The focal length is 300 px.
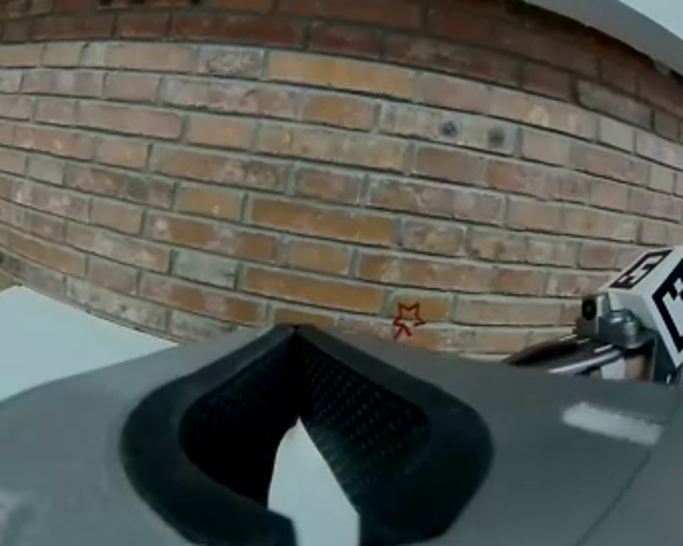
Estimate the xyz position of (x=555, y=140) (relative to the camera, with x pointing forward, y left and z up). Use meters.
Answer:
(0.458, -0.384, 0.204)

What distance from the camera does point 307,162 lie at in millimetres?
442

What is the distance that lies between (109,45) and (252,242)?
45.1 centimetres

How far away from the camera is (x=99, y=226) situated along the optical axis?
17.72 inches

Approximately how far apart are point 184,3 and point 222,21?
8.5 cm

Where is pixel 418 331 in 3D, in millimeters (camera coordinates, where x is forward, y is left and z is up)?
(554, -133, -104)

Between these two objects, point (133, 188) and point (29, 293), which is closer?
point (133, 188)

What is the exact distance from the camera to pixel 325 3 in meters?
0.350

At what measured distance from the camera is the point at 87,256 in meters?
0.469

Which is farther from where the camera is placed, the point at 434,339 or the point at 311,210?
the point at 434,339

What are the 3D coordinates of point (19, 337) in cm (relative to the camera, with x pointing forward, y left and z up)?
(37.1, 53.8, -15.9)

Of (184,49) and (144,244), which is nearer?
(184,49)

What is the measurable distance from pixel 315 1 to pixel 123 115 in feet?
1.260

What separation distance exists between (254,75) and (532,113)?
0.472 meters

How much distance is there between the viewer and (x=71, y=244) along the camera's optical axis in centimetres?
45.8

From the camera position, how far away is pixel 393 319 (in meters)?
0.542

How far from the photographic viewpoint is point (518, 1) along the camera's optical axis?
1.200 ft

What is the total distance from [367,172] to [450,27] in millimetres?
279

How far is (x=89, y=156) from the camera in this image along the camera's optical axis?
1.320 feet

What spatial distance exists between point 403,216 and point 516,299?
0.894 feet

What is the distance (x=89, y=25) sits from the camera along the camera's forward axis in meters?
0.310
